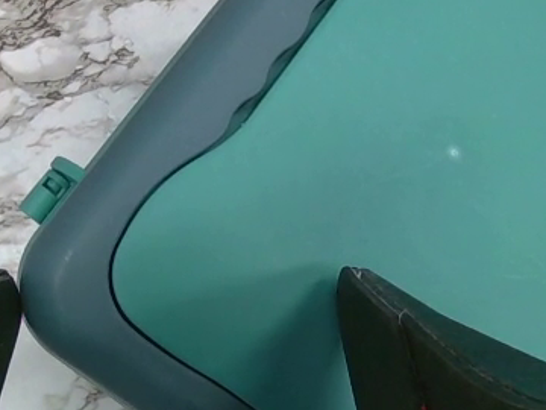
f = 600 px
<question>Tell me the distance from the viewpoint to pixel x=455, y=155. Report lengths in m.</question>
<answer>0.17 m</answer>
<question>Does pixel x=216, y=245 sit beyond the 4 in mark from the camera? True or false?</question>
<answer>true</answer>
